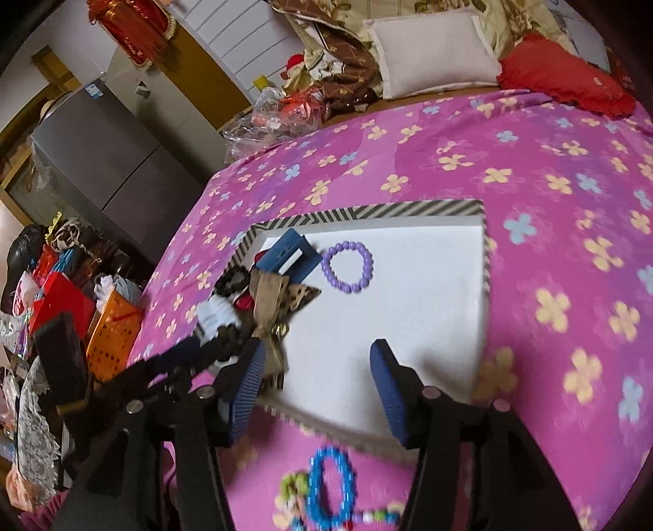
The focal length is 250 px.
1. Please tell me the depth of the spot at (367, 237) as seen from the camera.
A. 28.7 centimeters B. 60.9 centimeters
A.
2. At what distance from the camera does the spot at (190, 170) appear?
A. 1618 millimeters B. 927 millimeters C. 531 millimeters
A.
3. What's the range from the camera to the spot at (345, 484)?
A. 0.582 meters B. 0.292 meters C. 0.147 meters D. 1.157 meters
C.
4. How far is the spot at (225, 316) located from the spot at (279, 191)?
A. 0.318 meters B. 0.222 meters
A.
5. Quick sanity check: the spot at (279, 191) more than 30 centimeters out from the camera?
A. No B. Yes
B.
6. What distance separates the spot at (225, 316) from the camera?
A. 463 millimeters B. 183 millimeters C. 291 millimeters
C.
